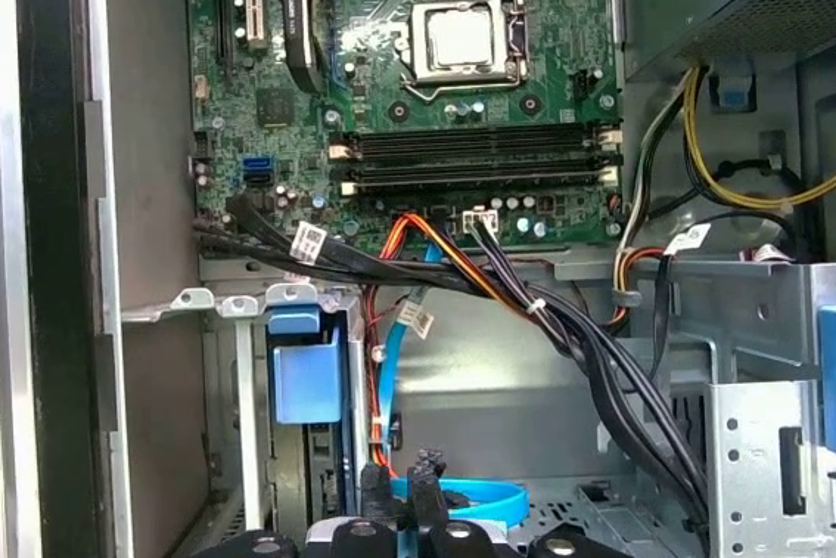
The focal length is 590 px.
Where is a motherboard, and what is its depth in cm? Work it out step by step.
Location: (401, 55)
Edge pixels: (192, 75), (615, 75)
Span in pixels = 615 - 192 = 423 px
Physical span ~ 24.4 cm
Distance = focal length * physical span / span in pixels = 590 * 24.4 / 423 = 34.0 cm
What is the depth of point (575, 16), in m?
0.331
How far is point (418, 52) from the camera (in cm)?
33.1
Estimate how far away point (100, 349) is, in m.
0.187
